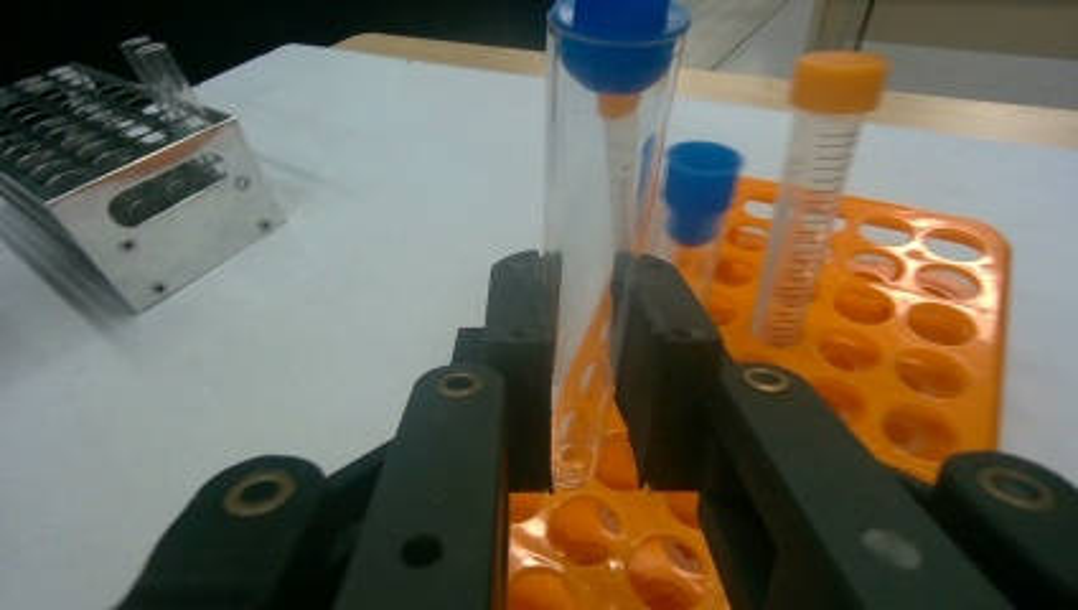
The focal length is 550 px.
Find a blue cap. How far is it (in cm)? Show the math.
Pixel: (702, 161)
Edges: (696, 246), (705, 142)
Span in pixels = √((705 - 696)² + (246 - 142)²) = 104 px
Real span ≈ 2.3 cm
Depth = focal length · real span / span in pixels = 550 · 2.3 / 104 = 12.2 cm
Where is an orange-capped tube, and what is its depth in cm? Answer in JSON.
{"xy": [840, 77], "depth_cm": 13.0}
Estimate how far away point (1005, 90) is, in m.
1.342
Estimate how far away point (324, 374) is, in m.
0.259
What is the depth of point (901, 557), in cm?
4.5
